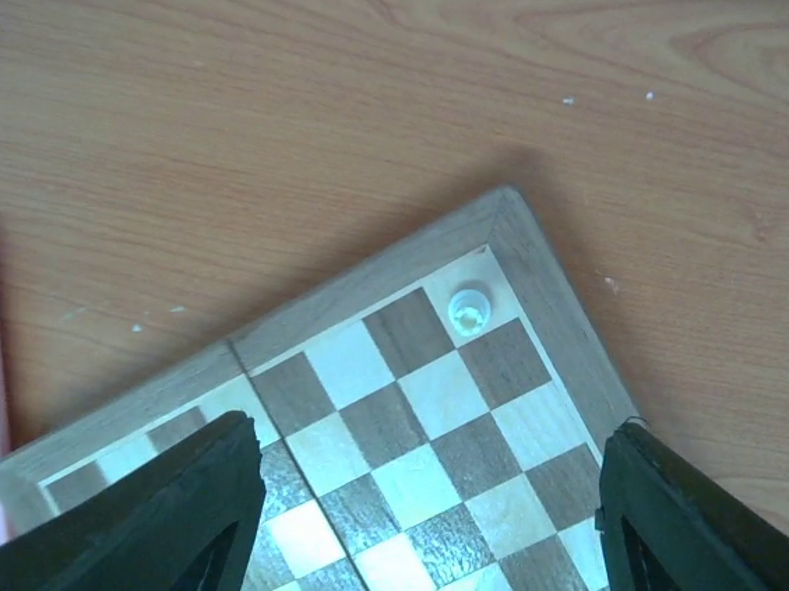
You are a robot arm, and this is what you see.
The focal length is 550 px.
Pointing the fingers straight at the board at 433,451 calls for a shift of 0 cm left and 11 cm down.
The gripper's remaining advance to be level with the board at 433,451 is 11 cm.
